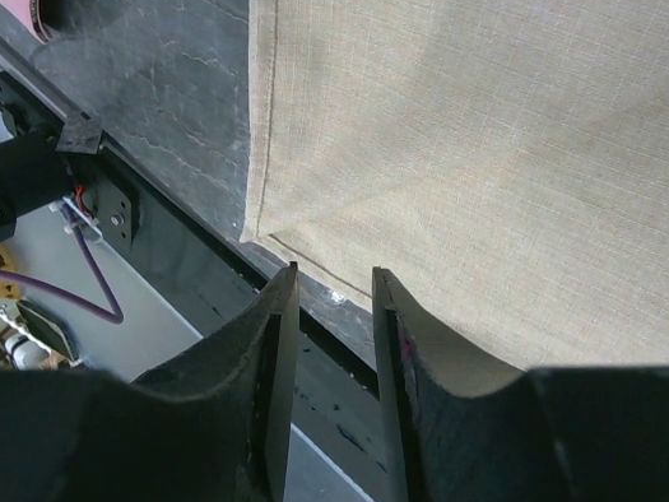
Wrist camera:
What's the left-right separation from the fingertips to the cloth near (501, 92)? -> The horizontal offset in the image from the tool tip to the cloth near (501, 92) is 63 millimeters right.
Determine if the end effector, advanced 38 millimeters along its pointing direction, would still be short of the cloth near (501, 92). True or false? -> true
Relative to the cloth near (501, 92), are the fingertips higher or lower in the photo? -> In the photo, the fingertips appear lower than the cloth near (501, 92).
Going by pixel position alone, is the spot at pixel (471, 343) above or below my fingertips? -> The spot at pixel (471, 343) appears below the fingertips in the photo.
